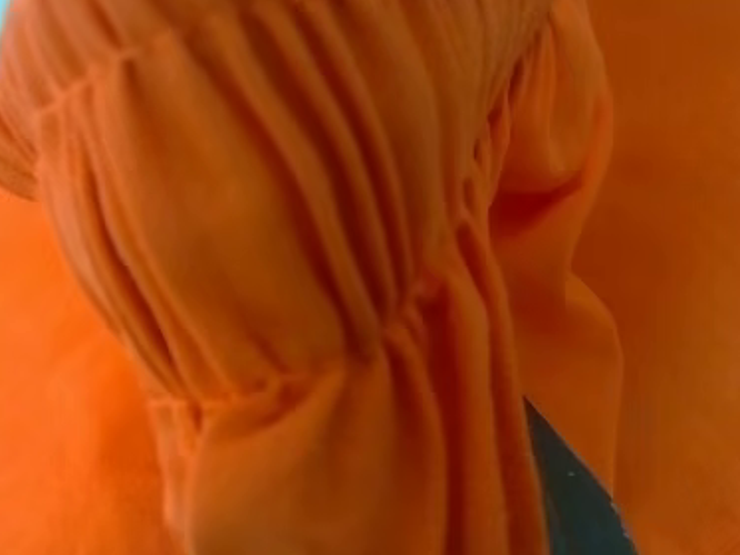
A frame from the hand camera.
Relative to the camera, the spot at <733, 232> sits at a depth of 11.2 cm.
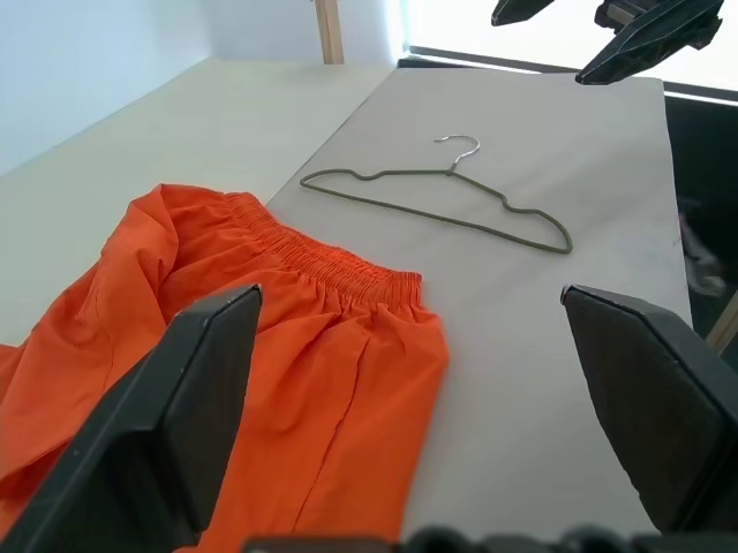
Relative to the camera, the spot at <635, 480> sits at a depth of 7.7 cm.
